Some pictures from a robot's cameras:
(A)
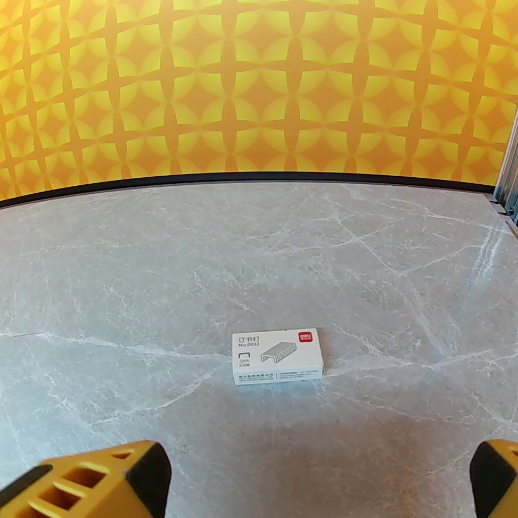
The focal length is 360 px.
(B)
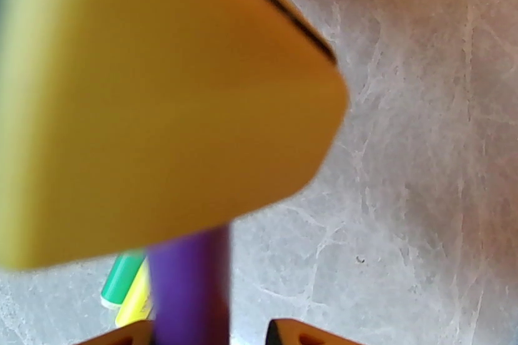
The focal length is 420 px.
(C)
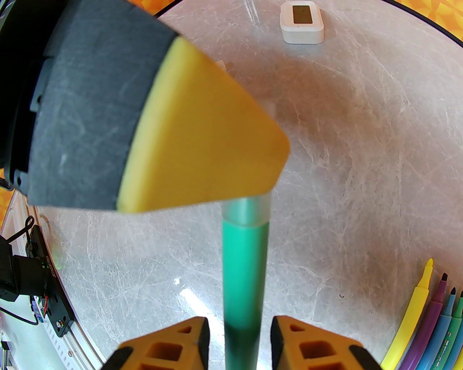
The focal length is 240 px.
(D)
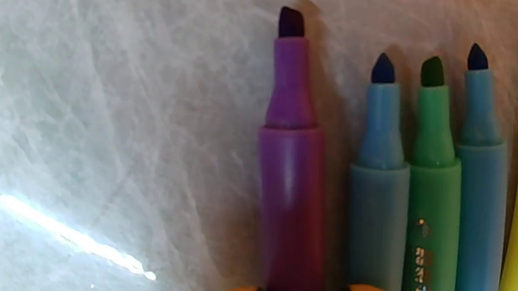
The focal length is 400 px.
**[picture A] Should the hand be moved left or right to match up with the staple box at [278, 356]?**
Left

